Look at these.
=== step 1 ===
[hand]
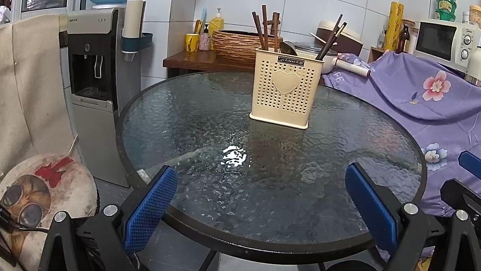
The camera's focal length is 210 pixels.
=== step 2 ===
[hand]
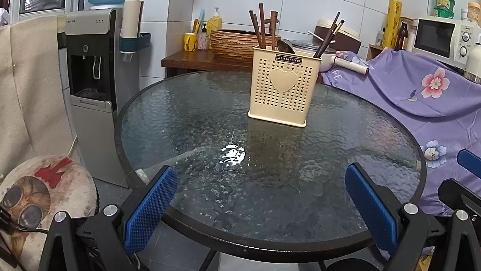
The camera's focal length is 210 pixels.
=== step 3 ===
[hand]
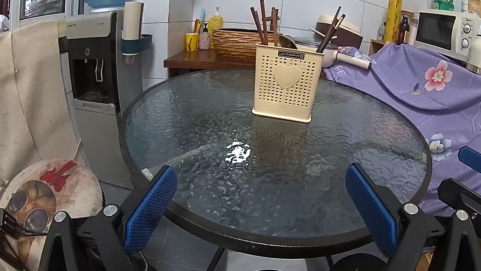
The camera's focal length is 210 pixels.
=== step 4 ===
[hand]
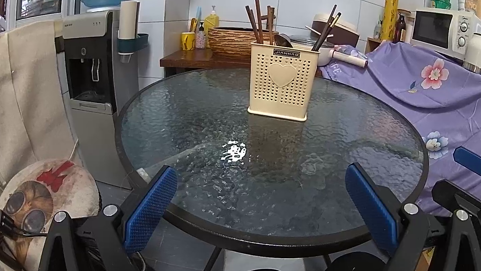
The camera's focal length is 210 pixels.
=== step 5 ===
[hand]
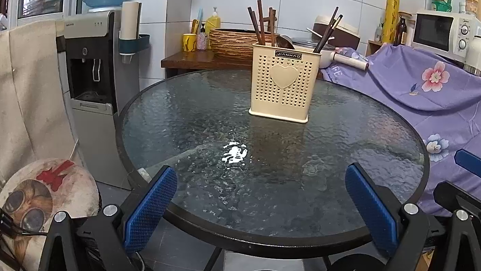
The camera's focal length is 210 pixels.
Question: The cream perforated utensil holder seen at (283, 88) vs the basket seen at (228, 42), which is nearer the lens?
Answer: The cream perforated utensil holder.

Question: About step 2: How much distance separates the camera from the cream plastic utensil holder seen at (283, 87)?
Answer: Approximately 17 inches.

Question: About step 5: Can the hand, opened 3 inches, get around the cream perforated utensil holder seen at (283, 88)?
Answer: No.

